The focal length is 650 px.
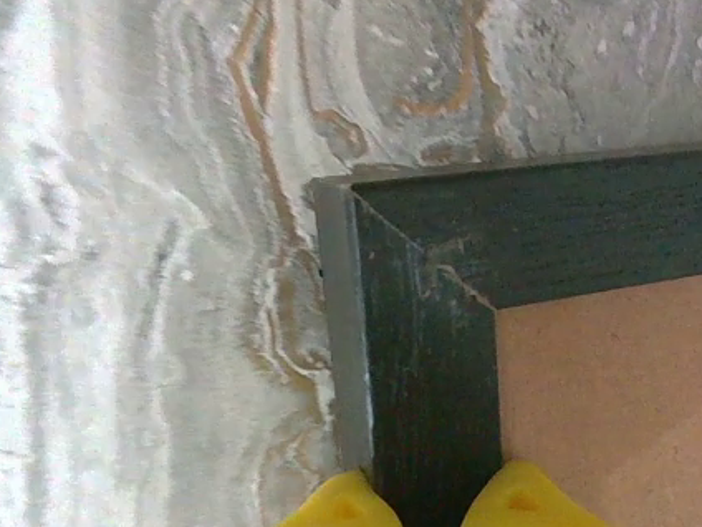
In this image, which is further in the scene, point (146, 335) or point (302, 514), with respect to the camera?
point (146, 335)

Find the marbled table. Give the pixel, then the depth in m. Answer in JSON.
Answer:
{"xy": [88, 203], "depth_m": 0.107}

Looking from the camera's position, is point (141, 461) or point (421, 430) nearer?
point (421, 430)

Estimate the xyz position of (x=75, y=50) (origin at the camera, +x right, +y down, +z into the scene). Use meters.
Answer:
(-0.042, -0.033, 0.104)

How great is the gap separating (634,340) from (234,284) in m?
0.072

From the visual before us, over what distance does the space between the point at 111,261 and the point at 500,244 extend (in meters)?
0.062

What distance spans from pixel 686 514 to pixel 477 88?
94mm

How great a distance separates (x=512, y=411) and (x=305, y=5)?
0.076m

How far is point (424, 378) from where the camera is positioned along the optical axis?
89mm

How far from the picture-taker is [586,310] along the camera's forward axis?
0.358ft

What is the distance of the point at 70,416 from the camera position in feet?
0.365

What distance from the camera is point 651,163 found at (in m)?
0.097

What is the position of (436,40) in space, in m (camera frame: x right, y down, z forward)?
(0.015, -0.039, 0.113)

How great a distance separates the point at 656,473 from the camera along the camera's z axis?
11.9 cm

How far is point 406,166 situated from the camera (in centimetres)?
11.6

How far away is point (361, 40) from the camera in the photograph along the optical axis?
111 mm

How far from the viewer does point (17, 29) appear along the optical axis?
0.102 meters
